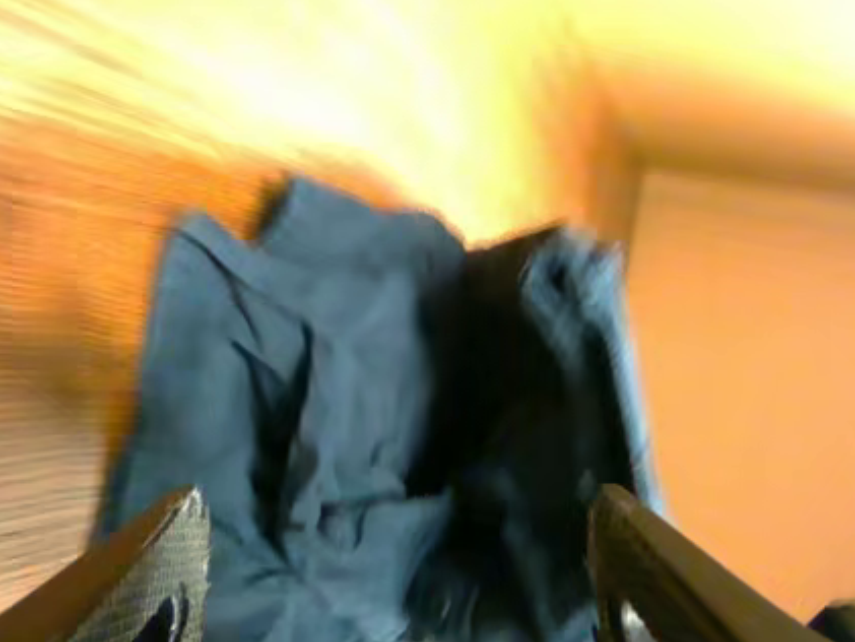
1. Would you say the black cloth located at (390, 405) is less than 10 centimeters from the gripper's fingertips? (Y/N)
N
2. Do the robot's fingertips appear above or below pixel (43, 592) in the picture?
above
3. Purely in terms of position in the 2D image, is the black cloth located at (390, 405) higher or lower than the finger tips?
higher
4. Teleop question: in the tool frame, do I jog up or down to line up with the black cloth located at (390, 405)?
down
